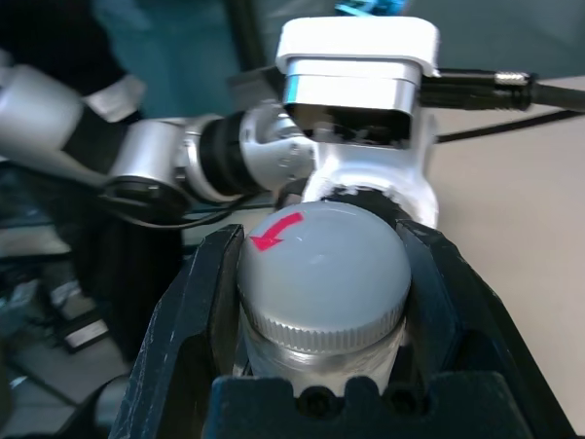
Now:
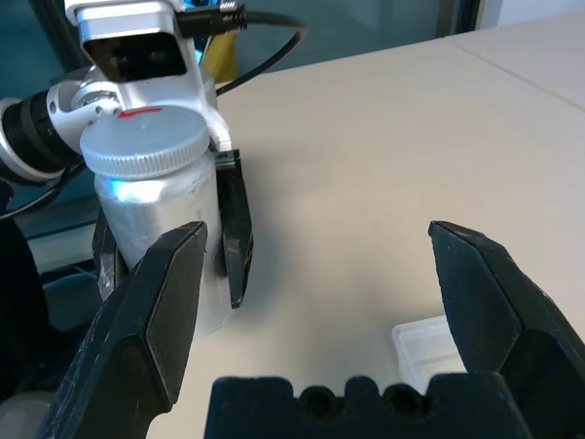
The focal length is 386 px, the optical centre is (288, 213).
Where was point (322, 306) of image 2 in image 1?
hidden
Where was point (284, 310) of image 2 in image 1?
hidden
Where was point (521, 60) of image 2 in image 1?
out of view
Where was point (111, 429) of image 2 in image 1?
on the gripper
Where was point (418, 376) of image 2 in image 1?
out of view
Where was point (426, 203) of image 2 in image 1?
out of view
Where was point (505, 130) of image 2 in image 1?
out of view
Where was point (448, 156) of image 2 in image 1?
out of view
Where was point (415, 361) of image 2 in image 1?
out of view
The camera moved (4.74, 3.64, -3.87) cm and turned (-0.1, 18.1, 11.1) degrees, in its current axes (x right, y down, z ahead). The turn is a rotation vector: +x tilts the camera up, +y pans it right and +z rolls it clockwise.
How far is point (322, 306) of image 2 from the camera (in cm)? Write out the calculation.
Match in image 1: hidden, so can't triangulate
Estimated depth: about 31.5 cm
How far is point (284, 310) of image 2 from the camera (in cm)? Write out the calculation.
Match in image 1: hidden, so can't triangulate
Estimated depth: about 31.5 cm
